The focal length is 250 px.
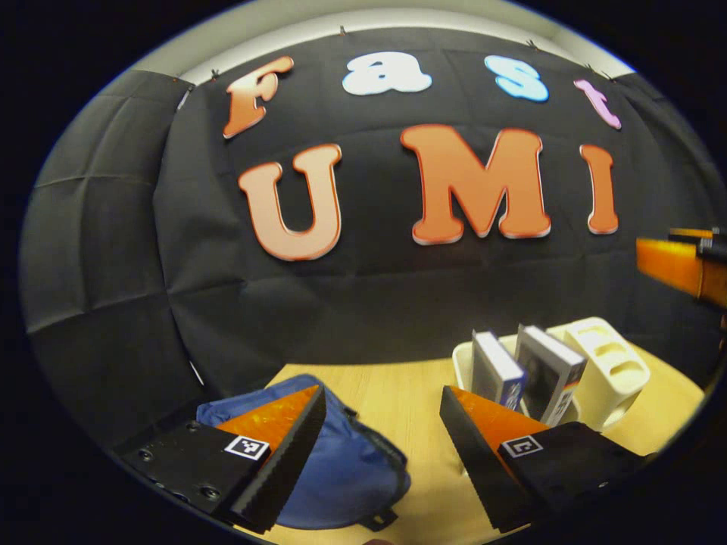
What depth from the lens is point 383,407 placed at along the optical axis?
515 millimetres

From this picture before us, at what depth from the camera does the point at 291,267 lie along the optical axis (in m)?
0.67

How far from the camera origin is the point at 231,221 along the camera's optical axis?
662 mm

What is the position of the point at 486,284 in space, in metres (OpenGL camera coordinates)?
(0.323, -0.036, -0.577)

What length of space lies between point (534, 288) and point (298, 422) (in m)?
0.68

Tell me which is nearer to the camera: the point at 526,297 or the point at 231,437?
the point at 231,437

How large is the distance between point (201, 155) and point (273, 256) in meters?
0.49

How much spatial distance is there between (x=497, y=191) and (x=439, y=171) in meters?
0.15

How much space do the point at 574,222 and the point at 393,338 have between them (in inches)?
25.96

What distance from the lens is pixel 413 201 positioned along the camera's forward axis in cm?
54.2

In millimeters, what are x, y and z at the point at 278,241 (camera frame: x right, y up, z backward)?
(-240, 101, -646)

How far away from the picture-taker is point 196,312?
0.63m

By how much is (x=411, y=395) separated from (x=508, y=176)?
0.68m

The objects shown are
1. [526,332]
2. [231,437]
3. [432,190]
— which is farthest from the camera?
[432,190]

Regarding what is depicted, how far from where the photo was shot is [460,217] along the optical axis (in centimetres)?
52.6

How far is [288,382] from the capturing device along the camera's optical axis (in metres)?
0.49

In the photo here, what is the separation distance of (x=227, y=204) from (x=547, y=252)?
947 mm

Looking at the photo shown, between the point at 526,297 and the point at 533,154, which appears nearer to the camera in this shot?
the point at 533,154

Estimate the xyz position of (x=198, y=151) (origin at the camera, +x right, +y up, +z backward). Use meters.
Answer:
(-0.561, 0.466, -0.574)

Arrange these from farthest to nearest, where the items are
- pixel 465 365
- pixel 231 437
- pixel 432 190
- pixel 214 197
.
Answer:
pixel 214 197 > pixel 432 190 > pixel 465 365 > pixel 231 437

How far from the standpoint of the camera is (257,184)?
60.5cm

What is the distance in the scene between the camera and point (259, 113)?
0.54 m
